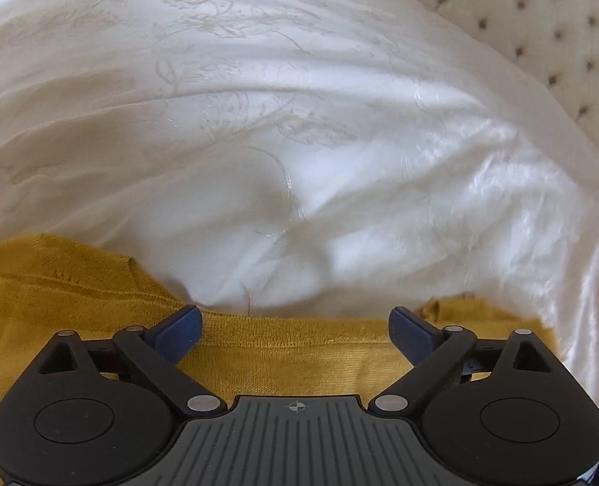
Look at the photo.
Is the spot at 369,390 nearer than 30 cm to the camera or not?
yes

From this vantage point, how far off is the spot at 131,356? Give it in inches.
3.0

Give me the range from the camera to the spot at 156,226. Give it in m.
0.162

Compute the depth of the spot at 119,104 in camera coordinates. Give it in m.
0.192

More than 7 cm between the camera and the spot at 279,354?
yes

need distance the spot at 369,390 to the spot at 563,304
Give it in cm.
27.8

